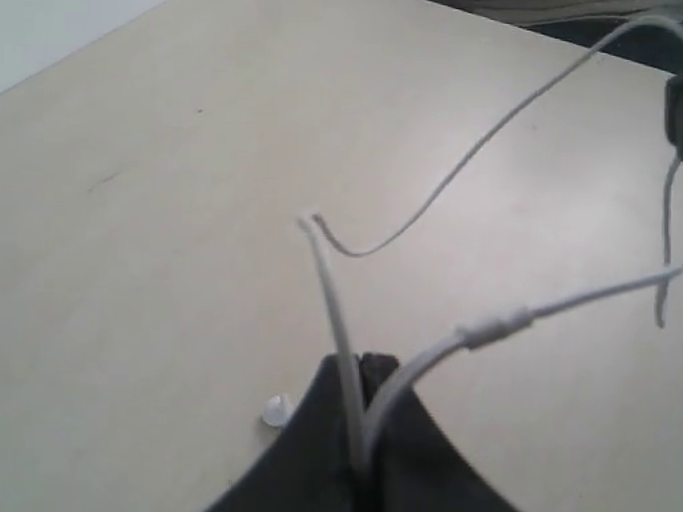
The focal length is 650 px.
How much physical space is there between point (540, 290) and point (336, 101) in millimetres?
263

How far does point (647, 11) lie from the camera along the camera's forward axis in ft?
2.93

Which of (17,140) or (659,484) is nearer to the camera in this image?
(659,484)

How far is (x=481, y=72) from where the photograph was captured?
2.185ft

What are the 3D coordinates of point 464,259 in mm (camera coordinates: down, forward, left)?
(3, 471, -89)

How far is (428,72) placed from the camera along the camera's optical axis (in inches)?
25.81

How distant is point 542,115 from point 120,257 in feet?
1.33

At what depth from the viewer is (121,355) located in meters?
0.39

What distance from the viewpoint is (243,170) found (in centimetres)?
52.0

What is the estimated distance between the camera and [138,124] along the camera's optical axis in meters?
0.55

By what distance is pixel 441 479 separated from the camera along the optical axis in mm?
78

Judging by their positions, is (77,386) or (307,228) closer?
(77,386)

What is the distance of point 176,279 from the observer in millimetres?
435

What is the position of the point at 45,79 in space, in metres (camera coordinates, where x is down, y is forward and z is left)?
(-0.156, 0.581, 0.259)

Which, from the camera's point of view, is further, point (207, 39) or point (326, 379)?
point (207, 39)

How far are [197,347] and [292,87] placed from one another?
30.4cm

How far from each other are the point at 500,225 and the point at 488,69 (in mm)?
241

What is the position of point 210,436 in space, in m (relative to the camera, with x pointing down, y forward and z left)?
(0.097, 0.361, 0.070)

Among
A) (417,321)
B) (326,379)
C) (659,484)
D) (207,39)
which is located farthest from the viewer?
(207,39)

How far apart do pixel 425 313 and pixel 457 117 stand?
0.796ft

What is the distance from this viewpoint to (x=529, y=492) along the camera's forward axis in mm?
354

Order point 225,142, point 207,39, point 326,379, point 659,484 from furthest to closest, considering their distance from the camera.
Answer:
1. point 207,39
2. point 225,142
3. point 659,484
4. point 326,379

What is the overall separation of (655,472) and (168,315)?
0.979ft
